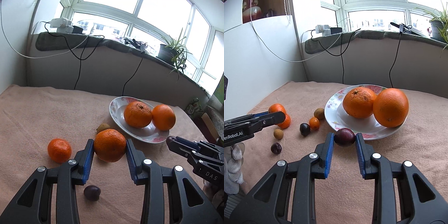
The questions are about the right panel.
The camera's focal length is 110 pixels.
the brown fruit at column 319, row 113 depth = 24.0 cm
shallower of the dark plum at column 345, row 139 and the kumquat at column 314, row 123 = the dark plum
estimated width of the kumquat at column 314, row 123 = 2.8 cm
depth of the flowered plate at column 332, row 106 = 24.4 cm
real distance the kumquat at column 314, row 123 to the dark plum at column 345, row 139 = 12.5 cm
